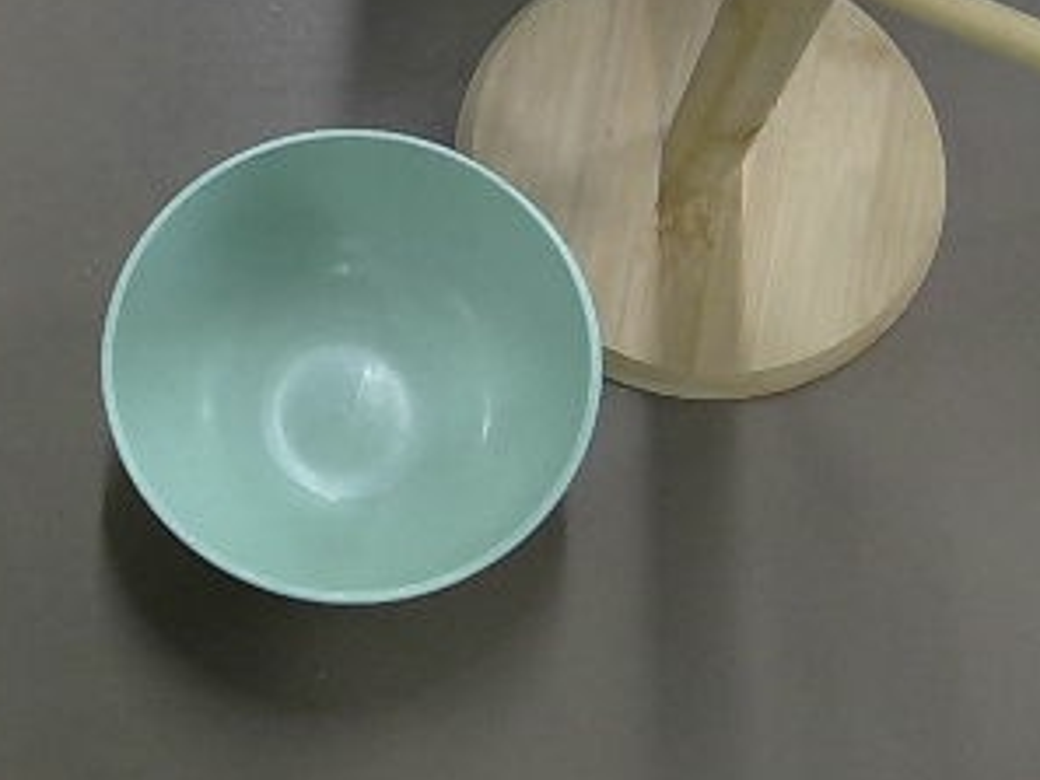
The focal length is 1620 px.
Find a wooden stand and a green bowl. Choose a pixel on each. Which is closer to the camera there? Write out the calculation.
Wooden stand: at (726, 71), depth ≈ 42.6 cm
Green bowl: at (351, 330), depth ≈ 48.5 cm
Compare the depths: 42.6 < 48.5
Closer to the camera: wooden stand
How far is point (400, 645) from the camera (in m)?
0.47
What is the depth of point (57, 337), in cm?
50.1
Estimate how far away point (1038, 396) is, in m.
0.48
